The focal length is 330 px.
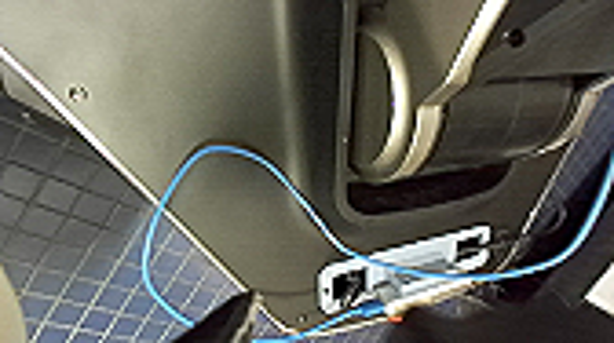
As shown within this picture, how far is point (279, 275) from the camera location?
0.993ft

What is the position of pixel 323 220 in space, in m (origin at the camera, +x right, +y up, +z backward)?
(0.019, -0.037, -0.300)

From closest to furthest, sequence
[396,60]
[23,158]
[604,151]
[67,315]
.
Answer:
1. [396,60]
2. [23,158]
3. [67,315]
4. [604,151]

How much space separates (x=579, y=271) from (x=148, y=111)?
3.583 feet

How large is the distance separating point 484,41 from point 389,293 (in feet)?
0.809

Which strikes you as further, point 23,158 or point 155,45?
point 23,158

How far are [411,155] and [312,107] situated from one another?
0.086 meters

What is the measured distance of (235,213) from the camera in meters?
0.271

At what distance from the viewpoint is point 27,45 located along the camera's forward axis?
0.197 m

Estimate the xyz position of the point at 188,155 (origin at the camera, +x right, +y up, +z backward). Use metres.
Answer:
(-0.085, 0.019, -0.244)

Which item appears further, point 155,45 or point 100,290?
point 100,290

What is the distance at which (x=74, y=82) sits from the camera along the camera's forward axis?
20.9cm

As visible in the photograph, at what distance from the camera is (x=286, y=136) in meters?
0.267

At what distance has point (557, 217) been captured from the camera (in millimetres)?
1050

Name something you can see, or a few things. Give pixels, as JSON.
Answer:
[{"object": "blue cable", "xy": [177, 176]}]

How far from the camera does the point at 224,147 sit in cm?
24.3

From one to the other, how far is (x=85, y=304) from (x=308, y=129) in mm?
583

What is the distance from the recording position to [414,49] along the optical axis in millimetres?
195
